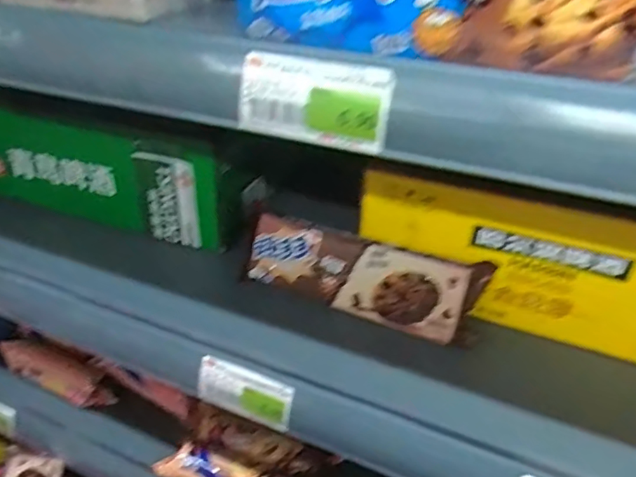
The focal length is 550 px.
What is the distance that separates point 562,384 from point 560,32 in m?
0.346

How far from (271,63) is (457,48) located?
0.093m

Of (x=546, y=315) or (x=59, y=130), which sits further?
(x=59, y=130)

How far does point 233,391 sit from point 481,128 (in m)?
0.287

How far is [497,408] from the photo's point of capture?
1.376ft

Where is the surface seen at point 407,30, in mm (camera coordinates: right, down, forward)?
(41, -96, 257)

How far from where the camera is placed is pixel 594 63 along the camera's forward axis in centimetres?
23.7

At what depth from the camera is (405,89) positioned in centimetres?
26.2

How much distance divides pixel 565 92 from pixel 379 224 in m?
0.243

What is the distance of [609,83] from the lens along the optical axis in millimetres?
238

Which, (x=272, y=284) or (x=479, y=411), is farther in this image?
(x=272, y=284)

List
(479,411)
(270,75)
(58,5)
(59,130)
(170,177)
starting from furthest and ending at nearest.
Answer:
(59,130) > (170,177) > (479,411) > (58,5) > (270,75)

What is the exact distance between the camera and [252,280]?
51.0 cm

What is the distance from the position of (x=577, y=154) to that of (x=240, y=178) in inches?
13.84

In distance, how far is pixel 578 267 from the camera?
1.401 feet

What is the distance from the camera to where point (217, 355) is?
1.462ft

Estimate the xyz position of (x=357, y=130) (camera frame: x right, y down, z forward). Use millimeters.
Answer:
(20, -54, 276)

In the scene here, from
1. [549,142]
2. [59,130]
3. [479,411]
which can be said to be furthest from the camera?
[59,130]

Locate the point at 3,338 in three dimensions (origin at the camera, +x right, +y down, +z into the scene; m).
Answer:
(-0.408, 0.130, 0.689)

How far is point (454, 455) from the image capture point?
1.290 ft

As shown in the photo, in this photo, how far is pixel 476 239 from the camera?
44.6 cm

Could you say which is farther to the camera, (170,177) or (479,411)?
(170,177)

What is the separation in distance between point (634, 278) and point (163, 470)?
480 mm
